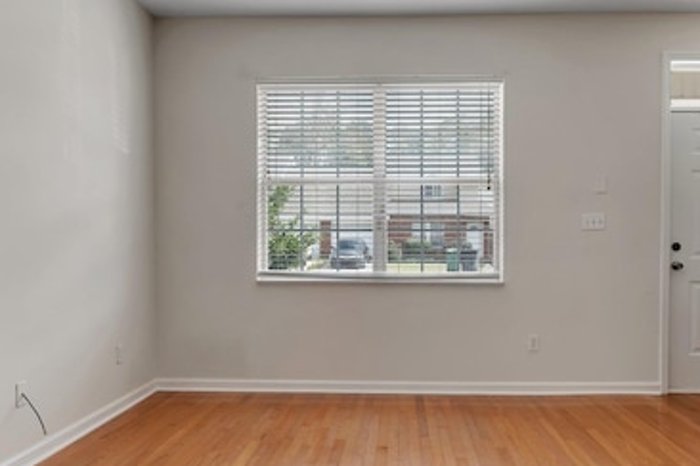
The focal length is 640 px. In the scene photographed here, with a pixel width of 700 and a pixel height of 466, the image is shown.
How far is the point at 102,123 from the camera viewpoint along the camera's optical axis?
3.95m

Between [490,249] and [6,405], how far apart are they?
3.06 m

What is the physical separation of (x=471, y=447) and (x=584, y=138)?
2.36 m

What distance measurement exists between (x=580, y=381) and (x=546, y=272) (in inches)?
31.6

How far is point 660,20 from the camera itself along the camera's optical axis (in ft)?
14.4

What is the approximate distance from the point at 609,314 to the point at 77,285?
3384mm

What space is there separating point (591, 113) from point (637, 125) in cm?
33

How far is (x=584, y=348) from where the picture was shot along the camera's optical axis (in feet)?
14.3

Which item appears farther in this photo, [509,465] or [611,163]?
[611,163]

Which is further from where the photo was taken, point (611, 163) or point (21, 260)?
point (611, 163)

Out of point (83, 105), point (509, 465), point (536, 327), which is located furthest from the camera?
point (536, 327)

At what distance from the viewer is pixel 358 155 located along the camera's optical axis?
4.64m

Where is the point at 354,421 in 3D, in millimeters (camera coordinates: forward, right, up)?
(3735, 33, -1114)

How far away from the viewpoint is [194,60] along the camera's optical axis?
4711mm

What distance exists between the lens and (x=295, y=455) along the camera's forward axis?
313 cm

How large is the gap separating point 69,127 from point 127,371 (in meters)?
1.59

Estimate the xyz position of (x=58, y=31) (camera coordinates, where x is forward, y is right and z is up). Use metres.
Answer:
(3.48, -1.49, 1.03)

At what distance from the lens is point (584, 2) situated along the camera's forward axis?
13.9 ft

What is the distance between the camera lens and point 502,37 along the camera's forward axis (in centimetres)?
448

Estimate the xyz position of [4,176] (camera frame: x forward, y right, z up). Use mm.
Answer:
(2993, -1523, 243)

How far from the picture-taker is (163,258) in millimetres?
4693

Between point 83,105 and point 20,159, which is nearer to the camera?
point 20,159

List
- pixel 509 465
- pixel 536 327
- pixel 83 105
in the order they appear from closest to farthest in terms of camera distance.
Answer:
pixel 509 465 < pixel 83 105 < pixel 536 327
